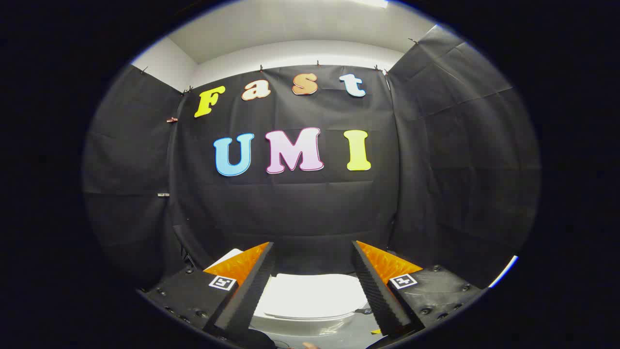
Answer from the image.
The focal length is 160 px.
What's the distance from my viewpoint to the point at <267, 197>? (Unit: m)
0.947
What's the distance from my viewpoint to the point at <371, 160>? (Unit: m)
0.998
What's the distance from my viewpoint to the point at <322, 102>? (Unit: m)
1.039
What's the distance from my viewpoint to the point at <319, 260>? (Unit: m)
0.943
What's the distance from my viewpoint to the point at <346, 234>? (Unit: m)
0.955
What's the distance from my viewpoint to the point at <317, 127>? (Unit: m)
1.004
